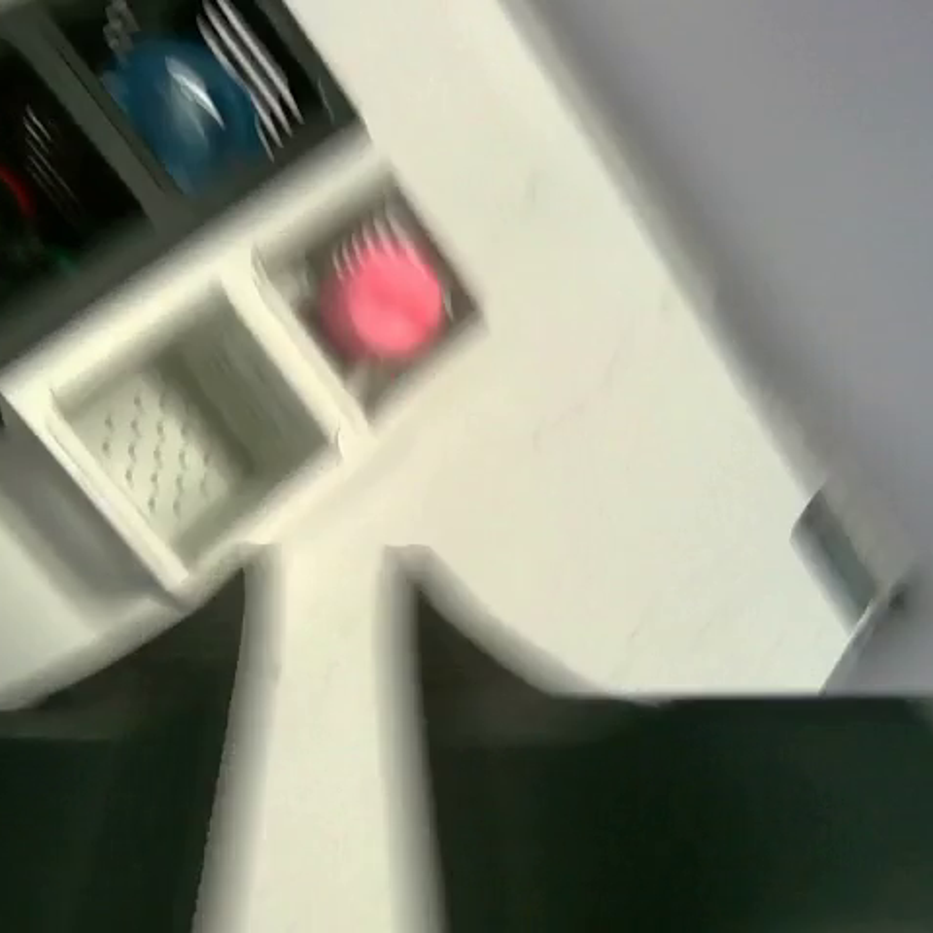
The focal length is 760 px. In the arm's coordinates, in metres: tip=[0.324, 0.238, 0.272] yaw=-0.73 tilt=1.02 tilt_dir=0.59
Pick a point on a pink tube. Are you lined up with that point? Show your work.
Pink tube: pixel (383, 302)
Where the gripper would land if lowered straight down: (160, 548)
Gap right in the image ≈ 0.060 m
Gap up in the image ≈ 0.092 m
Image right, in the arm's axes = (cos(yaw), sin(yaw)) = (cos(-0.73), sin(-0.73)) = (0.745, -0.667)
Image up, in the arm's axes = (-sin(yaw), cos(yaw)) = (0.667, 0.745)
Move = gap right * image right + gap up * image up = 0.060 * (0.745, -0.667) + 0.092 * (0.667, 0.745) = (0.106, 0.029) m
New position = tip + move = (0.324, 0.238) + (0.106, 0.029) = (0.430, 0.267) m
Distance to move = sqrt(0.106^2 + 0.029^2) = 0.110 m
Lined up (within 0.02 m)? 0.110 >= 0.02, so no
